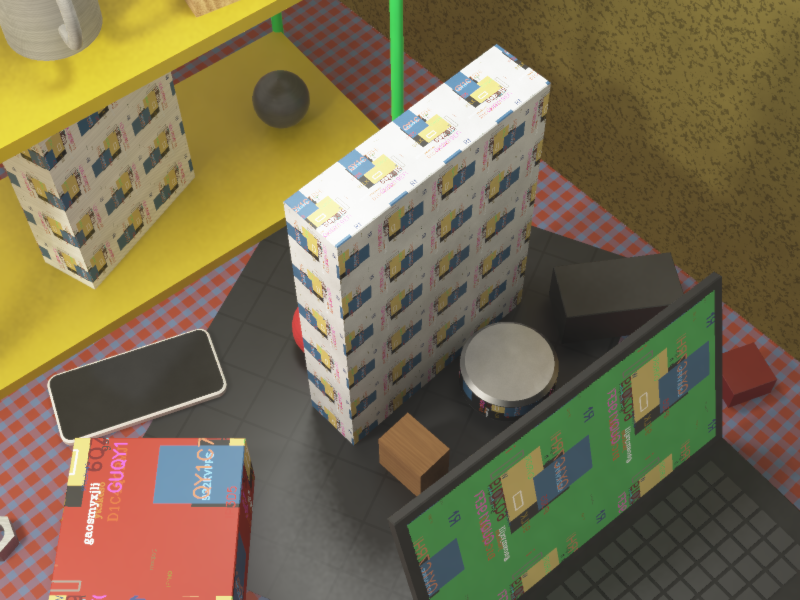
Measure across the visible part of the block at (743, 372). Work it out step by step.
Physical size ≈ 4.5 cm
Edge pixels: (735, 349), (753, 398)
Size in the image = √((753 - 735)² + (398 - 349)²) = 52 px
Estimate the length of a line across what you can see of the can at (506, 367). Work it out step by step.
Physical size ≈ 8.8 cm
Edge pixels: (466, 398), (546, 338)
Size in the image = √((546 - 466)² + (398 - 338)²) = 100 px
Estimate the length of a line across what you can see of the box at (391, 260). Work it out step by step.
Physical size ≈ 24.4 cm
Edge pixels: (303, 336), (543, 131)
Size in the image = √((543 - 303)² + (336 - 131)²) = 316 px
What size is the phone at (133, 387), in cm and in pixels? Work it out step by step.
Physical size ≈ 14.7 cm
Edge pixels: (55, 412), (218, 360)
Size in the image = √((218 - 55)² + (412 - 360)²) = 171 px
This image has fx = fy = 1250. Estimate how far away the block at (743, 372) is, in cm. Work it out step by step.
Depth = focal length · physical size / size in the image = 1250 · 4.5 / 52 = 108.2 cm
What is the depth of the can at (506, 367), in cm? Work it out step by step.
Depth = focal length · physical size / size in the image = 1250 · 8.8 / 100 = 110.0 cm
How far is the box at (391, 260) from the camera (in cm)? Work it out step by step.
Depth = focal length · physical size / size in the image = 1250 · 24.4 / 316 = 96.5 cm
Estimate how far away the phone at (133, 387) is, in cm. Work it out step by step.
Depth = focal length · physical size / size in the image = 1250 · 14.7 / 171 = 107.5 cm
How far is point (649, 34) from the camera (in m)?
1.335
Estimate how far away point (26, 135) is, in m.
0.900
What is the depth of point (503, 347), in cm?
108.4
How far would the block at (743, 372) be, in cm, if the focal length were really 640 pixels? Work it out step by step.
Depth = focal length · physical size / size in the image = 640 · 4.5 / 52 = 55.4 cm
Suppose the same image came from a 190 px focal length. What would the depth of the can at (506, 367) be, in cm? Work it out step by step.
Depth = focal length · physical size / size in the image = 190 · 8.8 / 100 = 16.7 cm
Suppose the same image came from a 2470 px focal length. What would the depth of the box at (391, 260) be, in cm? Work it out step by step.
Depth = focal length · physical size / size in the image = 2470 · 24.4 / 316 = 190.7 cm
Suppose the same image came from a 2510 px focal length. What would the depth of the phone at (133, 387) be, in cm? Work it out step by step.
Depth = focal length · physical size / size in the image = 2510 · 14.7 / 171 = 215.8 cm
